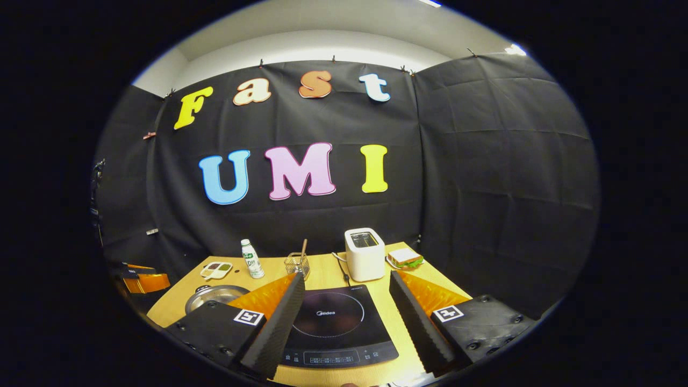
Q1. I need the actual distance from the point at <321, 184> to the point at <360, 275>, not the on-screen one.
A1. Around 57.3 centimeters

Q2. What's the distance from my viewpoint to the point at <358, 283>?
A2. Around 57.3 centimeters

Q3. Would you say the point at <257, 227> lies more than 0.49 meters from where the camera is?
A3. Yes

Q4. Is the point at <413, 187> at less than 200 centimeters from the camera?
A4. Yes

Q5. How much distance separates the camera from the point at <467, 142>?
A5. Around 76.9 centimeters

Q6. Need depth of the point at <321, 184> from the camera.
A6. Around 92.8 centimeters

